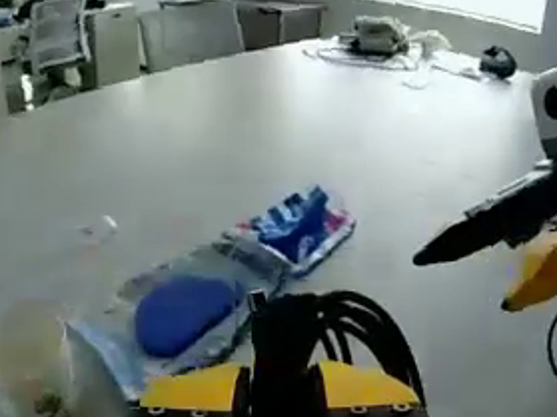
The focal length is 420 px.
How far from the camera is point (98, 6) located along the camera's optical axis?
2979mm

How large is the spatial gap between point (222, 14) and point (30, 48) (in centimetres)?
198.9

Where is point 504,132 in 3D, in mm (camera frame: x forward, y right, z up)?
(844, 509, 164)

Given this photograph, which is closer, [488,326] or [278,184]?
[488,326]

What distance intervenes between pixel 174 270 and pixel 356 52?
125.3 centimetres

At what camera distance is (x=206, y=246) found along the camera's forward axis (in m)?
0.469

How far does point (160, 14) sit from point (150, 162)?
944mm

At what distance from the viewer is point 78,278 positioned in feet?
1.419

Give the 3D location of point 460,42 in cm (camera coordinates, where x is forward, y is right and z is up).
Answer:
(196.7, 96.8, 86.5)

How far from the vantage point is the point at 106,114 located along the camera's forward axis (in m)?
0.861

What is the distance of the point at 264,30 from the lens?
2.220 metres

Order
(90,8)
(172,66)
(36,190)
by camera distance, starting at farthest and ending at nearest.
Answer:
(90,8), (172,66), (36,190)

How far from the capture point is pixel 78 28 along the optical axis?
9.302ft

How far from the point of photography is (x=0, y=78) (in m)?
2.470

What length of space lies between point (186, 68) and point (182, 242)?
0.836 metres

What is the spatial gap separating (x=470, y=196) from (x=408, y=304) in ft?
0.903

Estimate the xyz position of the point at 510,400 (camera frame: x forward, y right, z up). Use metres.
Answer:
(0.307, 0.204, -0.174)

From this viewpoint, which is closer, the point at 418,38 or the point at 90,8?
the point at 418,38

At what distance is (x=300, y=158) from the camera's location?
699 millimetres

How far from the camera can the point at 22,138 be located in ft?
2.447

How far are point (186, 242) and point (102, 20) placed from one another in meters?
3.094

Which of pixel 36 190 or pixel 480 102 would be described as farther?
pixel 480 102

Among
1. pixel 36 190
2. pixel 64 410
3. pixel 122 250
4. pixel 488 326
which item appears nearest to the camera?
pixel 64 410
